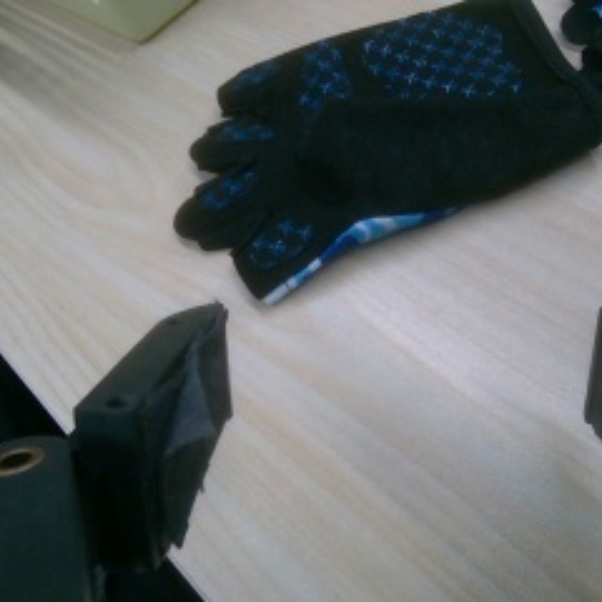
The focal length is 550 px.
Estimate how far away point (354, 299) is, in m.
0.15
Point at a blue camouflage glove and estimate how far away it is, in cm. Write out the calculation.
Location: (412, 116)
Edge pixels: (174, 225), (556, 46)
Size in the image = √((556 - 174)² + (225 - 46)²) = 422 px
Real size ≈ 12.8 cm
Depth = focal length · real size / size in the image = 550 · 12.8 / 422 = 16.7 cm
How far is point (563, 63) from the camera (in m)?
0.16
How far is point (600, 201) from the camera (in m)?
0.15
